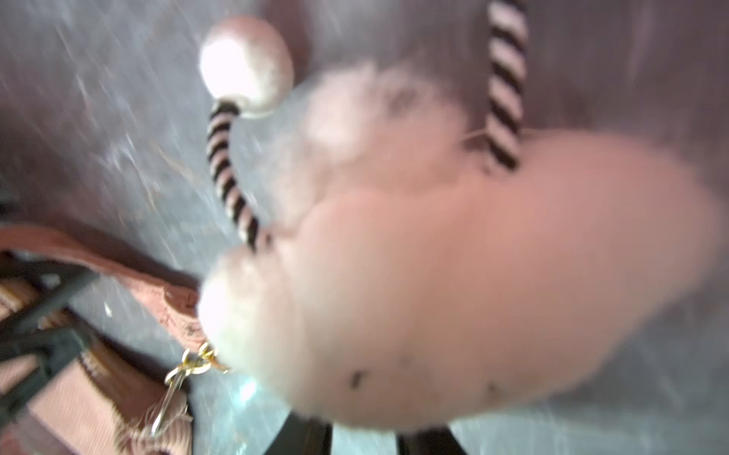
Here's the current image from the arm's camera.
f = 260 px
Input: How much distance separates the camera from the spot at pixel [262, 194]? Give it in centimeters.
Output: Roughly 10 cm.
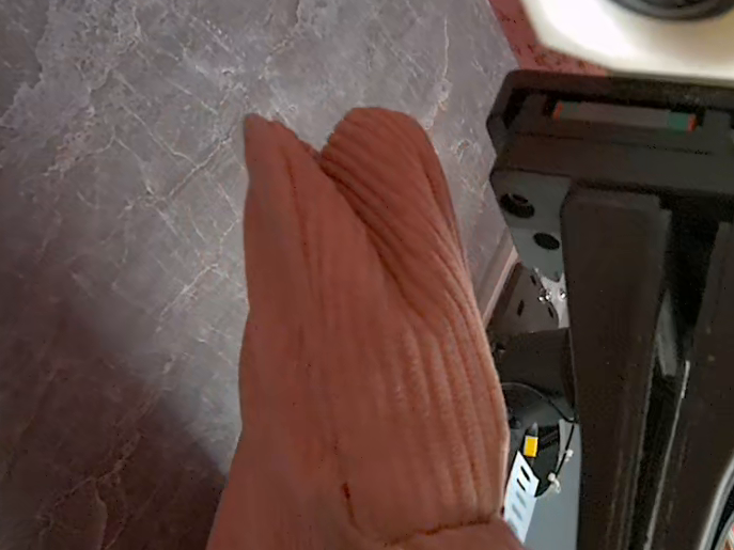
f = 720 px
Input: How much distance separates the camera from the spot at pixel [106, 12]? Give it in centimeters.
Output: Roughly 36 cm.
